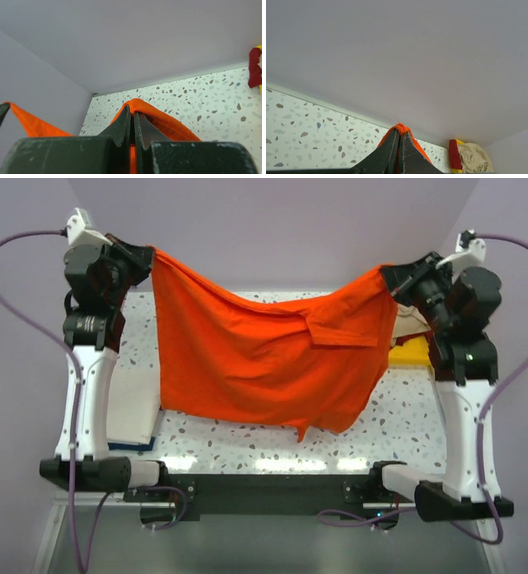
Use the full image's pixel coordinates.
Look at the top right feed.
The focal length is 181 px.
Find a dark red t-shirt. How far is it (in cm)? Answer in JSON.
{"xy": [453, 153], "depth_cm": 86.0}
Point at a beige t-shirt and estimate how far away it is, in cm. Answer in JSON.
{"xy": [473, 158], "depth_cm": 88.5}
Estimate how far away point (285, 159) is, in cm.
47.8
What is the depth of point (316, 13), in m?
0.411
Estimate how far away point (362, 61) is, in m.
0.519
